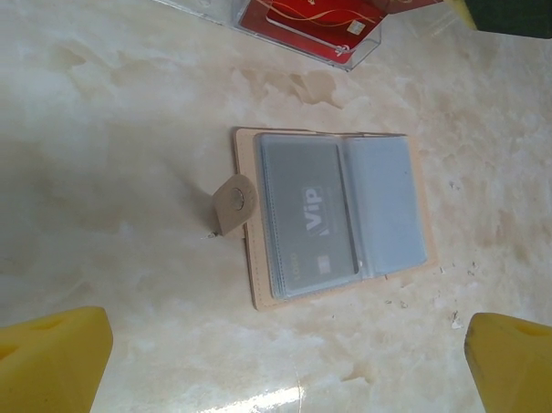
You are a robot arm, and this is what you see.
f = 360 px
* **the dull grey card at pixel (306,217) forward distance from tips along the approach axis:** 119 mm
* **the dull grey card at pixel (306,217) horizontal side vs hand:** Right
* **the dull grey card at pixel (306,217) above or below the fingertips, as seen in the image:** Above
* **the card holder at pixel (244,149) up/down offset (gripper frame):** 6 mm up
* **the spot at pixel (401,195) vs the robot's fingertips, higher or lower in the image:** Higher
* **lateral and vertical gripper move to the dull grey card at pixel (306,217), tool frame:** 10 mm right and 33 mm down
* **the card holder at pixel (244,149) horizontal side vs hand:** Left
